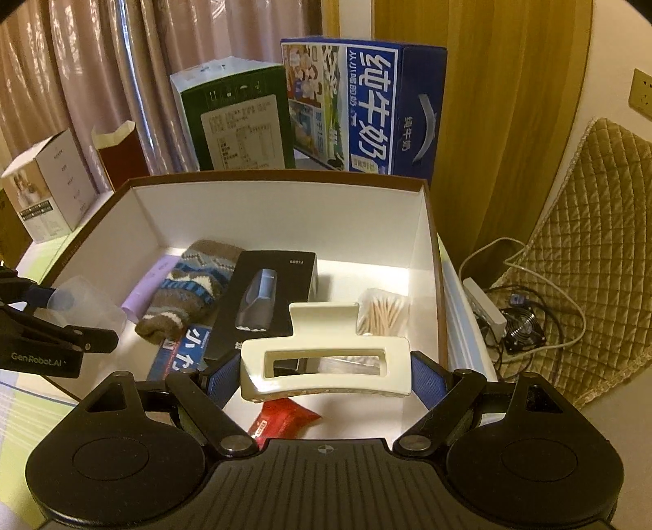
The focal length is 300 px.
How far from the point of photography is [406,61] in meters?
0.263

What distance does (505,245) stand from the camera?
732 millimetres

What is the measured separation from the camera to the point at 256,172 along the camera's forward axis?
276mm

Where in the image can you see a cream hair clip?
(326, 358)

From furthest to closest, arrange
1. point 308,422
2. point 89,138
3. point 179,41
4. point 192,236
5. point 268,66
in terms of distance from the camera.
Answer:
point 89,138 > point 179,41 > point 192,236 > point 268,66 > point 308,422

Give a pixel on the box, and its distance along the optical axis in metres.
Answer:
[285, 212], 0.305 metres

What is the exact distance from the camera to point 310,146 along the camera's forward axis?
19.86 inches

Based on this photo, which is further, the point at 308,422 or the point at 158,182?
the point at 158,182

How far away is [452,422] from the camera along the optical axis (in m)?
0.064

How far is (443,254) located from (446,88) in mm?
325

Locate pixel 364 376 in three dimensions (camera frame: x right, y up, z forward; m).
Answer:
(0.017, -0.041, 0.128)

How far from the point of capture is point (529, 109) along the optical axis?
45.4 centimetres

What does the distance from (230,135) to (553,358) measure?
76.9 centimetres

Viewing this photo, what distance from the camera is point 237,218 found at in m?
0.321

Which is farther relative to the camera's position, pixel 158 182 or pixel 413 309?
pixel 158 182

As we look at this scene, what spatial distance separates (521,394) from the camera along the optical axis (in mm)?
69

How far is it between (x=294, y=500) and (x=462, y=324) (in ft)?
0.944

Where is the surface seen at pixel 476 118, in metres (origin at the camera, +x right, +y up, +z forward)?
(0.292, 0.317, 0.474)

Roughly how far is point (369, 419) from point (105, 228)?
33.8 cm

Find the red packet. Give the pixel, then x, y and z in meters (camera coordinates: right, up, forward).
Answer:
[281,417], at (-0.033, -0.102, 0.213)
